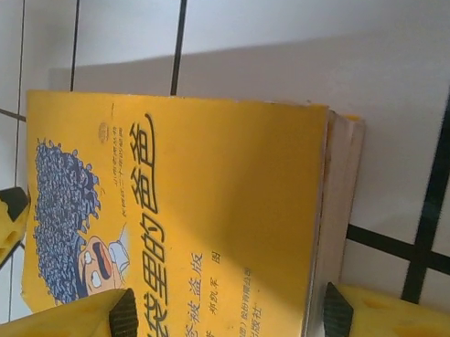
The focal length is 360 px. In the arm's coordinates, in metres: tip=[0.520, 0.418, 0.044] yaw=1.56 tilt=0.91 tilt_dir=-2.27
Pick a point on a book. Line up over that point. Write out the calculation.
Book: at (206, 205)
Where the gripper would land: (242, 301)
Gap right in the picture ≈ -0.012 m
Gap up in the picture ≈ 0.026 m
Picture right, in the arm's axes = (cos(yaw), sin(yaw)) = (cos(1.56), sin(1.56)) = (0.011, 1.000)
Picture up, in the arm's axes = (-sin(yaw), cos(yaw)) = (-1.000, 0.011)
Move = gap right × picture right + gap up × picture up = -0.012 × (0.011, 1.000) + 0.026 × (-1.000, 0.011) = (-0.026, -0.012) m
Goal = tip + move = (0.520, 0.418) + (-0.026, -0.012) = (0.494, 0.406) m
Distance to move = √((-0.026)² + (-0.012)²) = 0.029 m
Lined up before the move (within 0.02 m)? 0.029 ≥ 0.02, so no
